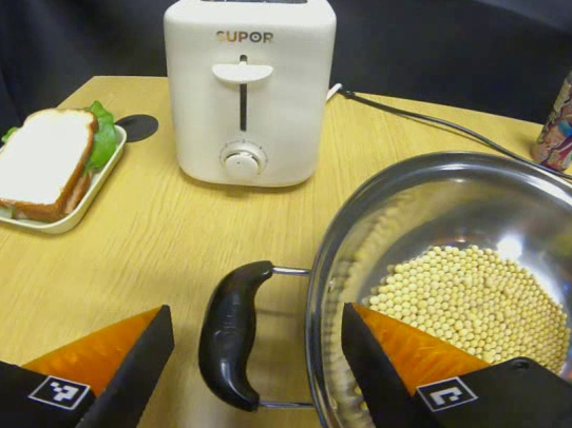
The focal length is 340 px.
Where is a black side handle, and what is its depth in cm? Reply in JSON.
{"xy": [229, 318], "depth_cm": 12.7}
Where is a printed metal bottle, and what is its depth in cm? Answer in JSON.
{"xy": [557, 148], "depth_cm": 30.2}
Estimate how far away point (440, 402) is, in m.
0.06
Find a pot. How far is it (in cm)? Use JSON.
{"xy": [450, 197], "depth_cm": 21.0}
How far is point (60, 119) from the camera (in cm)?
27.6
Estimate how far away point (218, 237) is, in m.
0.24
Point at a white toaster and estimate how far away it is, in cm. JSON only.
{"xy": [248, 28], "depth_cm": 18.7}
